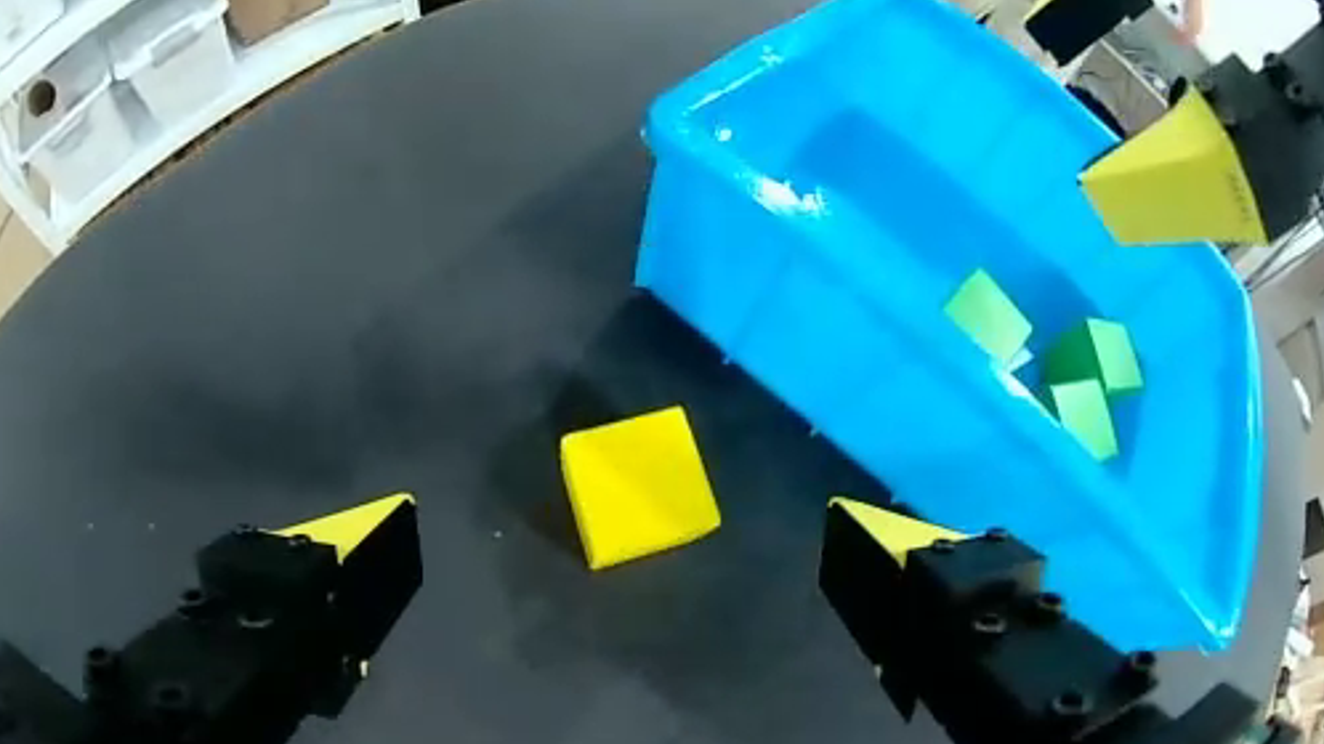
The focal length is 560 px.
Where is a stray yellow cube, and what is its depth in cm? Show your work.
Pixel: (636, 482)
Endpoints: (573, 505), (703, 466)
Apparent span = √((703 - 573)² + (505 - 466)²) = 136 px
Actual span ≈ 3.1 cm
Depth = focal length · actual span / apparent span = 560 · 3.1 / 136 = 12.8 cm
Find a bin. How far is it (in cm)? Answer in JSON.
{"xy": [873, 155], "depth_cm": 22.5}
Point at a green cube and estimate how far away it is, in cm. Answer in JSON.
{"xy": [979, 304], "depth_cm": 14.9}
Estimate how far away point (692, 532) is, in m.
0.118
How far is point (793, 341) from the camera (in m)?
0.138
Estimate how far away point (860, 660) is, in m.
0.127
